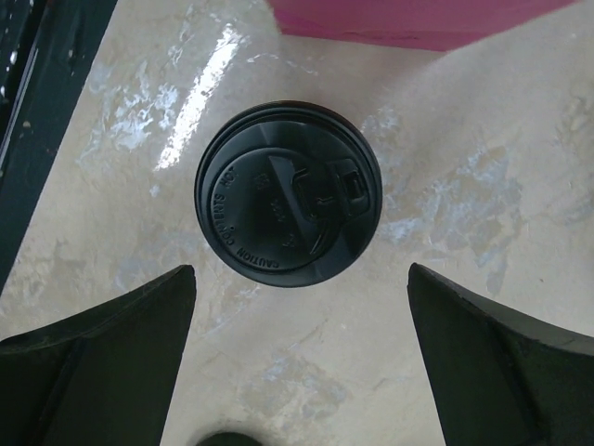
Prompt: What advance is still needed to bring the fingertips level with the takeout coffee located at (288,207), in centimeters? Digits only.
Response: 3.1

